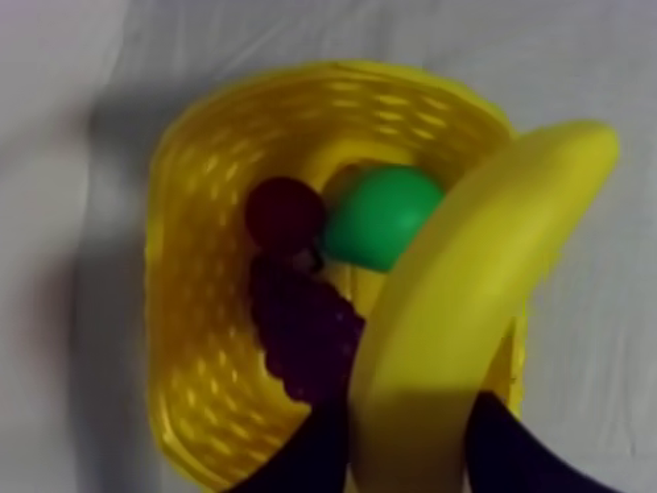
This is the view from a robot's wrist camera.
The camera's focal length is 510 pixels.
Please tell me the depth of the small red fruit as seen from the camera. I need it in centimetres. Answer in a sentence.
The distance between the lens and the small red fruit is 30.0 cm.
Tell me how wide the small red fruit is. I need it in centimetres. Answer in a sentence.
The breadth of the small red fruit is about 5.2 cm.
Let me check the distance from the green pear at (387, 216) to the basket at (203, 198). I need it in centimetres. Answer in a sentence.
Between the green pear and the basket, the distance is 10.7 cm.
